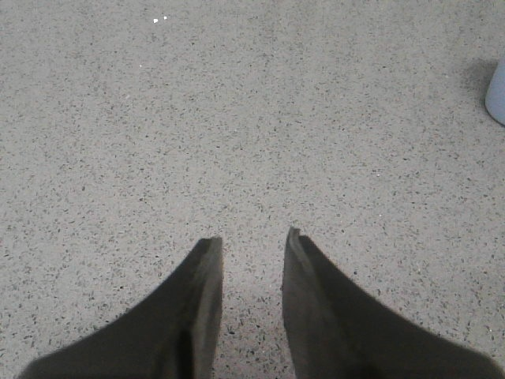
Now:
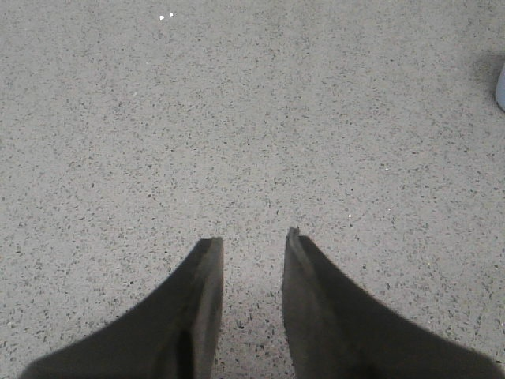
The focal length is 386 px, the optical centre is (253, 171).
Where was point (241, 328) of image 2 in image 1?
[232, 333]
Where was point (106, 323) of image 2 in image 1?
[95, 328]
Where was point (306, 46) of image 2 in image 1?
[300, 52]
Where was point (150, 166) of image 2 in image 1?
[142, 169]
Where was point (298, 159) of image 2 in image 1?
[291, 164]
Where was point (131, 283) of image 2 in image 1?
[121, 287]
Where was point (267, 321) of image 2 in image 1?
[258, 327]
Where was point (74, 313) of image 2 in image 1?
[63, 318]
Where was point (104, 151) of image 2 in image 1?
[96, 154]
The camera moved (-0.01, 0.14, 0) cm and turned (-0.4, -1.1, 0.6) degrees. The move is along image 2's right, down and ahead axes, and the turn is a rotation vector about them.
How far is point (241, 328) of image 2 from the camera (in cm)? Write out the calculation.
In image 1: (232, 333)
Lens distortion: small
Corrected for the turn = (232, 333) rotated by (0.4, 1.1, -0.6) degrees = (241, 330)
Shift in y = 330 − 328 = 2 px, too small to triangulate
Estimated depth ≈ 25.7 cm
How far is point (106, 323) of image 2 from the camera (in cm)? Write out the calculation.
In image 1: (95, 328)
Lens distortion: small
Corrected for the turn = (95, 328) rotated by (0.4, 1.1, -0.6) degrees = (106, 325)
Shift in y = 325 − 323 = 2 px, too small to triangulate
Estimated depth ≈ 25.8 cm
